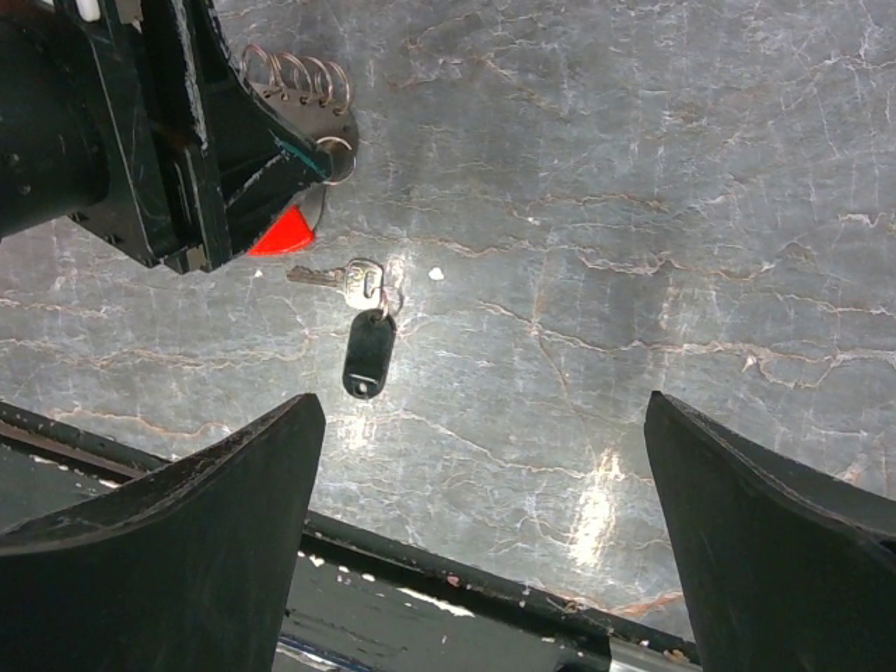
Does nudging the black cylinder at (4, 168) on its left side, as the camera sees it, move it closer or farther, relative to the fob?
closer
To stop the fob from being pushed sideways into the black cylinder at (4, 168), which side of the fob should a stopper go on, right or left, as the camera sees it?
left
A gripper starting at the camera moves straight at a fixed speed. Which of the fob or the black cylinder at (4, 168) takes more time to reach?
the fob
Which of the fob or the black cylinder at (4, 168) could a straight wire from the camera reach only using the longer length?
the fob
